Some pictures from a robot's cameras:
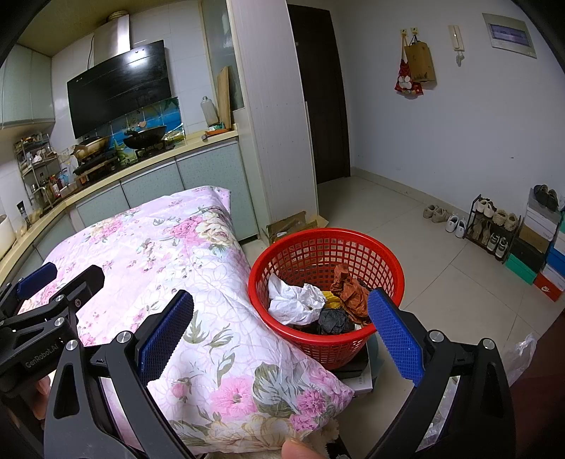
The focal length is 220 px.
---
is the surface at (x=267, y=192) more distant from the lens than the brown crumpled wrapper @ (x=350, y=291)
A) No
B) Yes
B

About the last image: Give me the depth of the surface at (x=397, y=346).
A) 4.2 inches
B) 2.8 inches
B

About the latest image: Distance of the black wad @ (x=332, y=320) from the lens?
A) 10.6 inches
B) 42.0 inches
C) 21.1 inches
A

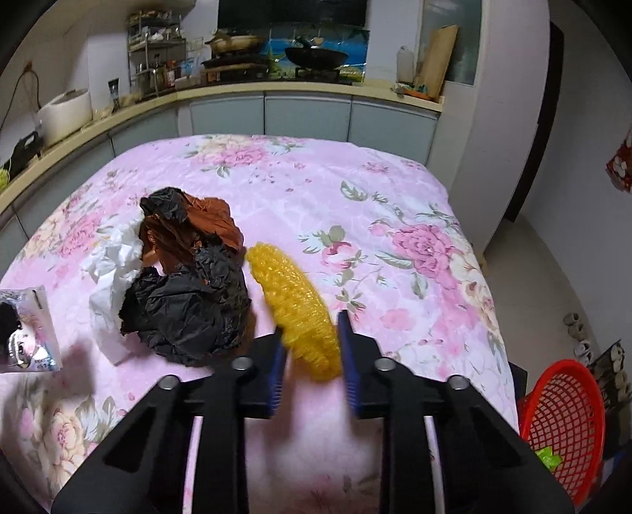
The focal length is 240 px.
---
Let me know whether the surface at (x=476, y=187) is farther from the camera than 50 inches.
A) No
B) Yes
A

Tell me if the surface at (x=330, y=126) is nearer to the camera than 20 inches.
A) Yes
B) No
B

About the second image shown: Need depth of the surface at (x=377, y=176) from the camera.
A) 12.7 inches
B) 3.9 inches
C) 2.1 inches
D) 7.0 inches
A

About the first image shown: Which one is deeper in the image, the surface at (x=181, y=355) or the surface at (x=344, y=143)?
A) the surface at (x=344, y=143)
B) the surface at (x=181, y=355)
A

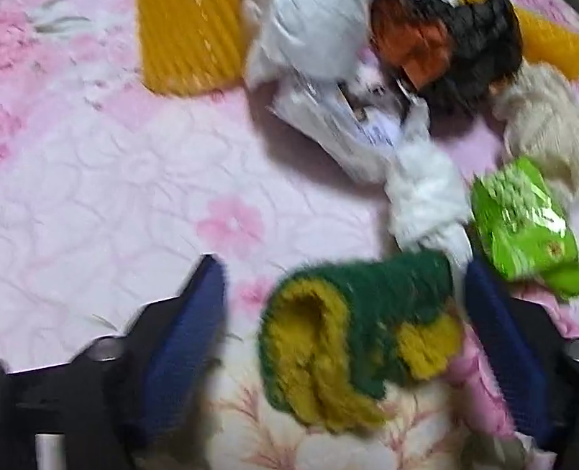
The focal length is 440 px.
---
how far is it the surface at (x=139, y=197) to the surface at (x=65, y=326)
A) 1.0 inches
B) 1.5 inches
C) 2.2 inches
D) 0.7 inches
C

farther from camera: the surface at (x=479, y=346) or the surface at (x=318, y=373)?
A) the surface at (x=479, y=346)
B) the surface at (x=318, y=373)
A

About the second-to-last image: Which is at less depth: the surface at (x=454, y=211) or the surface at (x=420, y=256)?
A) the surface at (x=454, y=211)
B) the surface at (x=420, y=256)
B

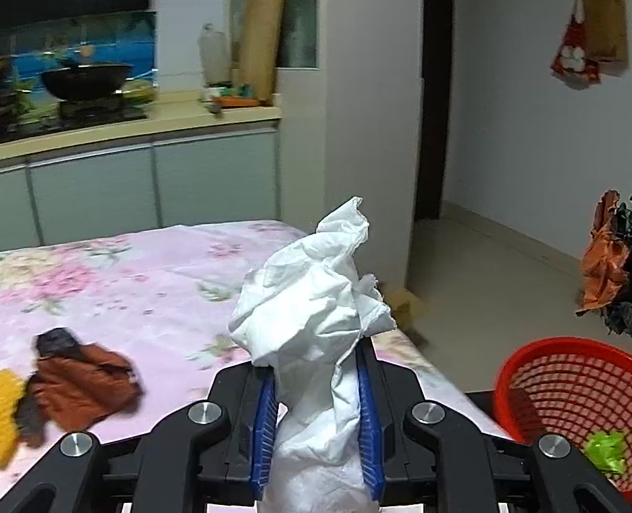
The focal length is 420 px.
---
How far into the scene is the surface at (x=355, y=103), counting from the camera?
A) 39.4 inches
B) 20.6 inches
A

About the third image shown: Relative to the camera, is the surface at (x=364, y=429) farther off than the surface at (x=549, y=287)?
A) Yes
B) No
B

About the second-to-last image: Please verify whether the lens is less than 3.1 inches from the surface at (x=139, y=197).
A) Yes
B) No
B

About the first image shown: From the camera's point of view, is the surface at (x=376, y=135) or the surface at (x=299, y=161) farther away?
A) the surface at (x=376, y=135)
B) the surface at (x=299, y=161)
A

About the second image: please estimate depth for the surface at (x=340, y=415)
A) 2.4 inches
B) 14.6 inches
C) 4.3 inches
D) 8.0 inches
C

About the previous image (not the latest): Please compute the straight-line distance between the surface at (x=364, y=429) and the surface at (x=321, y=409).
0.7 inches

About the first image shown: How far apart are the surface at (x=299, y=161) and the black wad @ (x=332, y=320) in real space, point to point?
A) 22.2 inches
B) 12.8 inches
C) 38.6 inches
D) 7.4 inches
C

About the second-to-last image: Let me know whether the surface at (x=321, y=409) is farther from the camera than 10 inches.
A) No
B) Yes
A

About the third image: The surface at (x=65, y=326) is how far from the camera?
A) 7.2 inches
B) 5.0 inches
B

